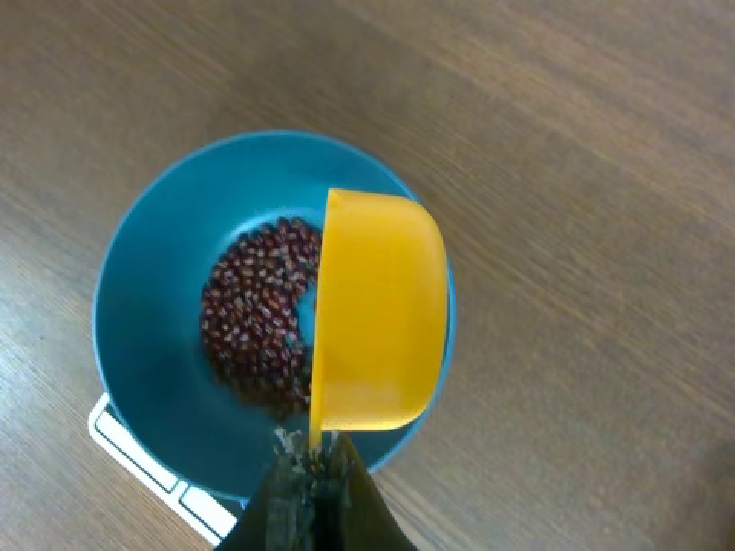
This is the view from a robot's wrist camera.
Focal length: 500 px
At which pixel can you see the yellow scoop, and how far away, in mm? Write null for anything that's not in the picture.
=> (x=374, y=308), 94 millimeters
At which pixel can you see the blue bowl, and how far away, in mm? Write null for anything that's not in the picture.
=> (x=146, y=260), 250 millimeters
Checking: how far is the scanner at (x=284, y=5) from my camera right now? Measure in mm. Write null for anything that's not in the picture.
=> null
